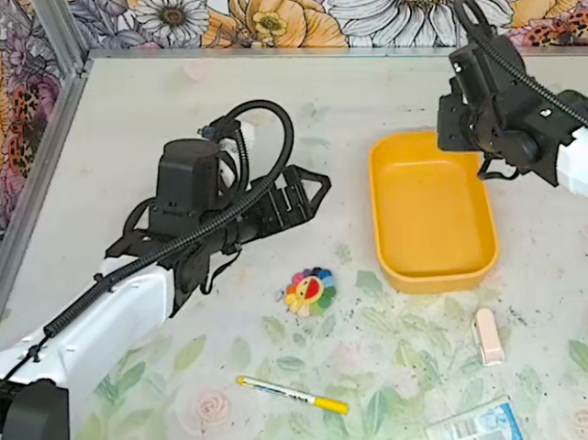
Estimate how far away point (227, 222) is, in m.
0.631
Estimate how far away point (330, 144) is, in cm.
111.3
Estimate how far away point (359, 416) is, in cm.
84.5
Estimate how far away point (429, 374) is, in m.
0.878
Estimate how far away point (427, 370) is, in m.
0.880
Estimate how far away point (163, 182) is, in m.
0.677
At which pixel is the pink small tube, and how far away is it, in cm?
(488, 335), 88.1 cm
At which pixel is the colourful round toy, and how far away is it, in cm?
(310, 292), 93.1 cm
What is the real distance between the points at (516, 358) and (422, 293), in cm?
15.0
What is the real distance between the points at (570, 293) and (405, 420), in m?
0.280
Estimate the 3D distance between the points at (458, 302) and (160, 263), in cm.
45.5
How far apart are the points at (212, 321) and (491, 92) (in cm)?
50.2
